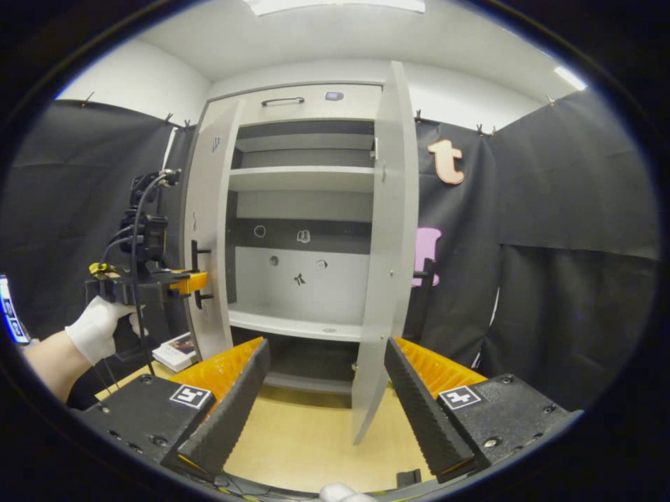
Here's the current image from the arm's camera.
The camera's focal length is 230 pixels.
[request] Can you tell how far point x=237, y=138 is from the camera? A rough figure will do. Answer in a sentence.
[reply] The picture puts point x=237, y=138 at a depth of 57cm.
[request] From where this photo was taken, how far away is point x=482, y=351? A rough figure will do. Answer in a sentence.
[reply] The distance between the camera and point x=482, y=351 comes out to 98cm.
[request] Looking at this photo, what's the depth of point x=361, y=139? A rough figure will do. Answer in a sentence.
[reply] Point x=361, y=139 is at a depth of 62cm.
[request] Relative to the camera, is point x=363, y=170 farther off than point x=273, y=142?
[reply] no
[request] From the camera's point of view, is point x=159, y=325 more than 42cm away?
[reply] yes
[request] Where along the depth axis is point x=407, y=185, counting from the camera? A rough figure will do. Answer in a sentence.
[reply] The camera is separated from point x=407, y=185 by 22cm.
